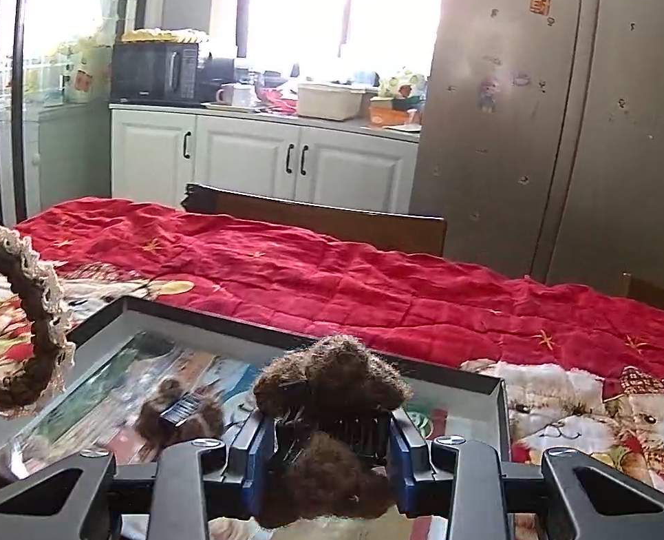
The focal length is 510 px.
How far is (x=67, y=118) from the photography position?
6.698 feet

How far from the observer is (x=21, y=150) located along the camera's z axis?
1731 millimetres

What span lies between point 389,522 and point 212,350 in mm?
206

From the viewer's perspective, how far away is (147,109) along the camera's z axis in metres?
2.009

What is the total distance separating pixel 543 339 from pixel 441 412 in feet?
0.634

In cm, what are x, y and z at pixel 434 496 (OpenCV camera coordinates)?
(2.0, 4.5, 9.3)

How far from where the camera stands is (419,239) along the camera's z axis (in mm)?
808

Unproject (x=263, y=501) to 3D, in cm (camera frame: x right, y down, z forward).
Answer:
(-1.6, 5.5, 11.4)

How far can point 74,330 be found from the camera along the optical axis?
358mm

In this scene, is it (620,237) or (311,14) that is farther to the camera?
(311,14)

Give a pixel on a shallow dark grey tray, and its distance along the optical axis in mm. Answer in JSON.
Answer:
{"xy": [264, 331], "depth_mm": 399}

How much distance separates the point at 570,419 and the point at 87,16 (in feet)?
7.895

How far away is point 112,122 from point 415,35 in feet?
4.607

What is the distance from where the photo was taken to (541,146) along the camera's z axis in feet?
4.364

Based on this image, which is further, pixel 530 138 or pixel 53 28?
pixel 53 28

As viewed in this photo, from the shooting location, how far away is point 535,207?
4.547 feet

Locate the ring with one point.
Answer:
(20,337)

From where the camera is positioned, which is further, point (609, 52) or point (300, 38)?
point (300, 38)

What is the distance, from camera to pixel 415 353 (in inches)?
18.05
